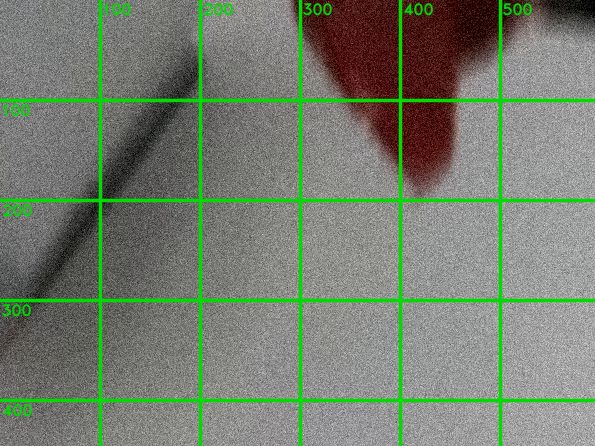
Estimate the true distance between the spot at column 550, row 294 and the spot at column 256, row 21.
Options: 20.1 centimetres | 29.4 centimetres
29.4 centimetres

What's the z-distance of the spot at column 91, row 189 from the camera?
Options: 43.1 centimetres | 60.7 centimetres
60.7 centimetres

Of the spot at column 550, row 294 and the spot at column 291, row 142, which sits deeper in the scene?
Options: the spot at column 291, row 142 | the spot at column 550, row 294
the spot at column 291, row 142

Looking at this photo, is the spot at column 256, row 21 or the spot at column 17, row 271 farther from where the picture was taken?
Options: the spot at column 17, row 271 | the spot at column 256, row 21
the spot at column 256, row 21

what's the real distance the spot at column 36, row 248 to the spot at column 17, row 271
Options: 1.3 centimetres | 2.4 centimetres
1.3 centimetres

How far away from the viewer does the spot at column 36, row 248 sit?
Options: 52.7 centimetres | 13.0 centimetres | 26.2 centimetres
52.7 centimetres

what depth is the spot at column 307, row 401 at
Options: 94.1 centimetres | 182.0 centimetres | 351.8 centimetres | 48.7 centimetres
48.7 centimetres

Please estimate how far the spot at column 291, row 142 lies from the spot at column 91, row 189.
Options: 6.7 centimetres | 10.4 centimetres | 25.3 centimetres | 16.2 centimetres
10.4 centimetres

